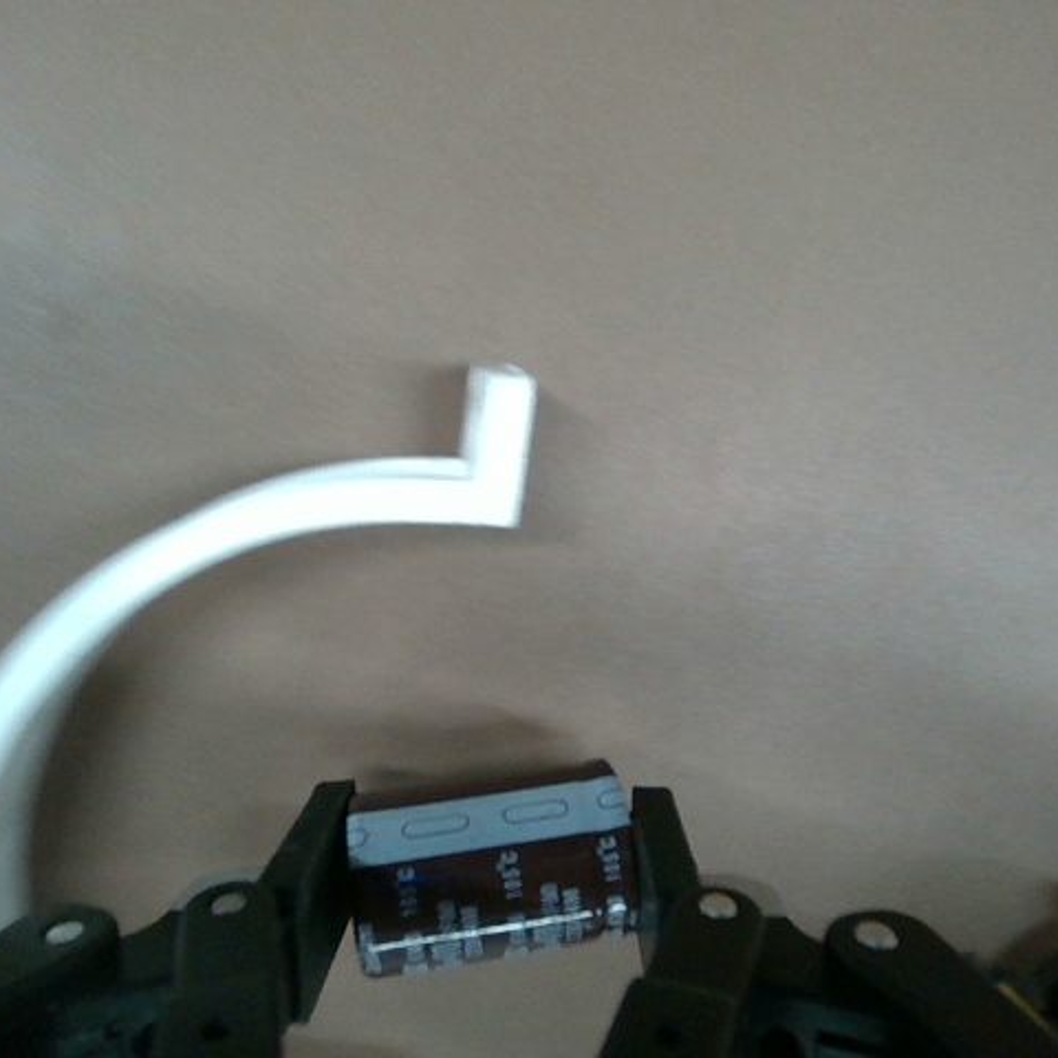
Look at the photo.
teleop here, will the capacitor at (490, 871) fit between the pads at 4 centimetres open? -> Yes.
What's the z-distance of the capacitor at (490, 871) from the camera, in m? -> 0.132 metres.
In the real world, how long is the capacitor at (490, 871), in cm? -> 4.4 centimetres.
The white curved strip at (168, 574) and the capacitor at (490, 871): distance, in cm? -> 6.7 centimetres.
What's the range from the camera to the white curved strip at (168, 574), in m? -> 0.127 metres.
